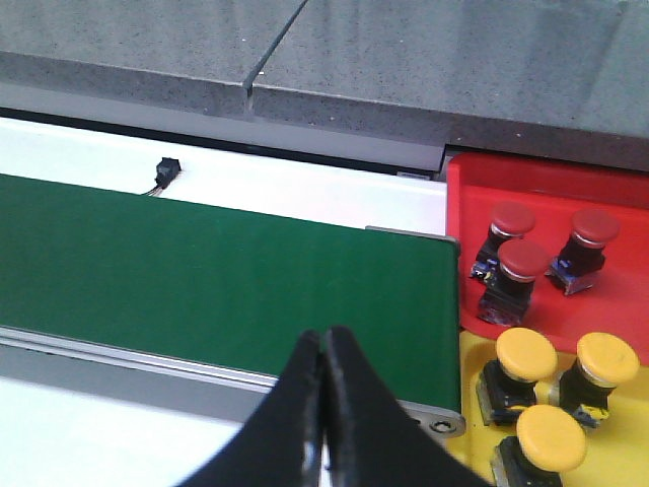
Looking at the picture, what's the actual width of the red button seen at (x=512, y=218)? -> 34 millimeters
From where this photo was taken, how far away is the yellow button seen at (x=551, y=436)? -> 285 millimeters
